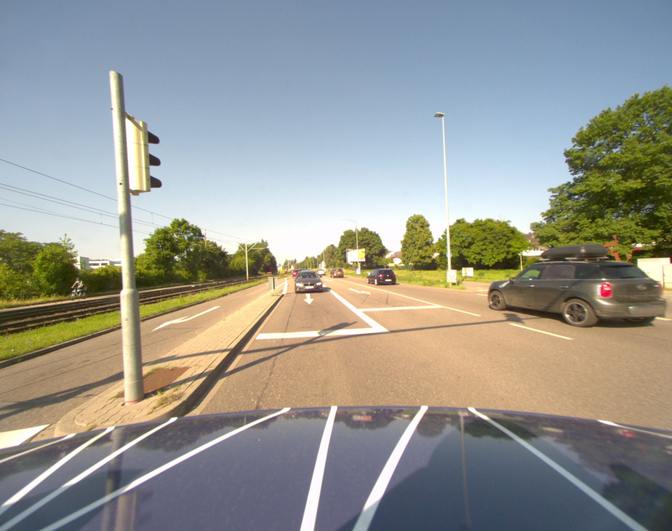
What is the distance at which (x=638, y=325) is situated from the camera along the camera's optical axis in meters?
5.07

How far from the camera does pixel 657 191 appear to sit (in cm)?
3025

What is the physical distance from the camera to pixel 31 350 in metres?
6.20

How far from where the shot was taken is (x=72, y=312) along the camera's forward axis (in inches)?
588

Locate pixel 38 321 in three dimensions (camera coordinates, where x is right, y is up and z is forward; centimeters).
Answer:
(-1374, -261, 1211)

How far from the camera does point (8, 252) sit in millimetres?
59693

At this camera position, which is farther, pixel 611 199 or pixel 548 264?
pixel 548 264

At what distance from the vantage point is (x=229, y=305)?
13.6 metres

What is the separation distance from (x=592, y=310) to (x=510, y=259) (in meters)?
52.1

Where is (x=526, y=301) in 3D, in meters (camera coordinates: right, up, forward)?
(5.41, -1.04, 7.62)

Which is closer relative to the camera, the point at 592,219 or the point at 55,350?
the point at 55,350

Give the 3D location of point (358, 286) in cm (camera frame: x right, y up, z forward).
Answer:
(183, -179, 2219)

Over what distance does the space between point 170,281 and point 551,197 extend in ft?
194

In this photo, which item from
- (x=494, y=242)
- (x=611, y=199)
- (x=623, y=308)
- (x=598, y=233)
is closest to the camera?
(x=623, y=308)

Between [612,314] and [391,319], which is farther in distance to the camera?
[391,319]

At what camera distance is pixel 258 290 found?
23.3m

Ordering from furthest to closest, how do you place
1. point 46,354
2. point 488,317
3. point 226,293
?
point 226,293 → point 488,317 → point 46,354

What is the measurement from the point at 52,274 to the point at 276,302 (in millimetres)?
24602

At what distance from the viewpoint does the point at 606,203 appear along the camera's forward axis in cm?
3452

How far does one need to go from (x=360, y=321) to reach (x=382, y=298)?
558 centimetres

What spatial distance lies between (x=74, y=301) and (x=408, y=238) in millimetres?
64093

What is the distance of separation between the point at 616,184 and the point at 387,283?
2918 cm

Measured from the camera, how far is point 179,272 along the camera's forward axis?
4530cm
